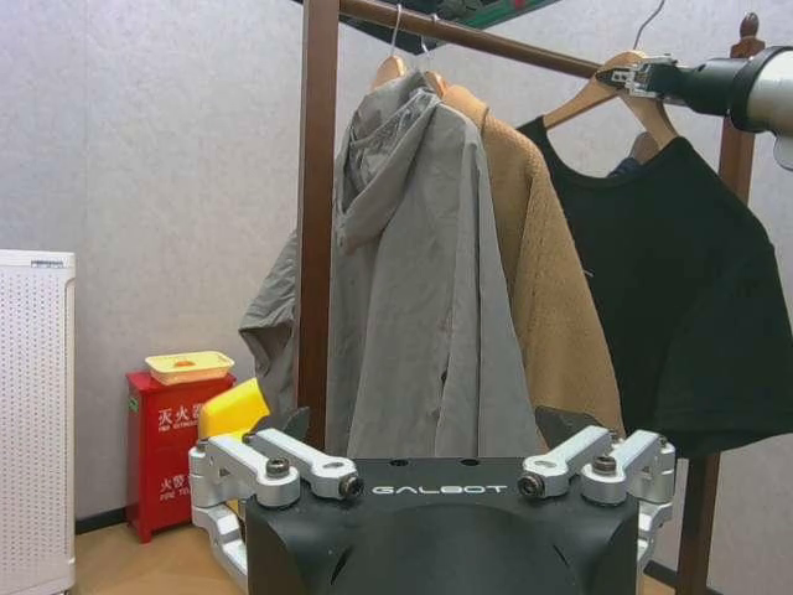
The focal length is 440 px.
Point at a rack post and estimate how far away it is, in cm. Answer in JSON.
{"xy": [320, 189], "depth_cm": 59.3}
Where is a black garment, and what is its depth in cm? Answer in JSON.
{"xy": [675, 254], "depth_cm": 45.2}
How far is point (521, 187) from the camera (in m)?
0.431
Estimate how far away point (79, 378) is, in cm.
142.5
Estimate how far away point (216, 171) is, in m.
1.699
